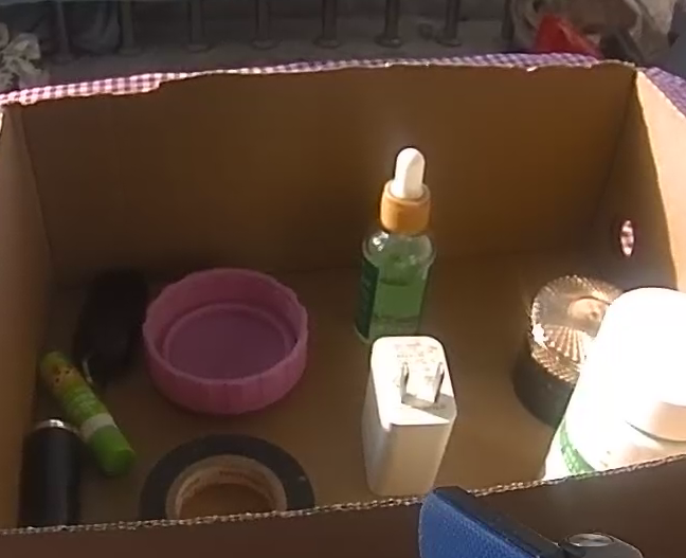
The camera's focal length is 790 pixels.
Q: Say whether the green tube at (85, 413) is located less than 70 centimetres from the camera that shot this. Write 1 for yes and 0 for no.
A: 1
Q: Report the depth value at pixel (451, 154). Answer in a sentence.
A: From the lens, pixel (451, 154) is about 37 centimetres away.
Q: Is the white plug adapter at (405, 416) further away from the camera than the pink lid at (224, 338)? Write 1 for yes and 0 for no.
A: 0
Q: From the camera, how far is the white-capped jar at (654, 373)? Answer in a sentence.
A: The camera sees the white-capped jar at (654, 373) at a depth of 22 centimetres.
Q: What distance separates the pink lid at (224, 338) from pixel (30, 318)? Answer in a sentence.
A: The pink lid at (224, 338) and pixel (30, 318) are 9 centimetres apart.
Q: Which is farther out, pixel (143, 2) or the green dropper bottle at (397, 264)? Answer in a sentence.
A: Out of pixel (143, 2) and the green dropper bottle at (397, 264), the one further from the camera is pixel (143, 2).
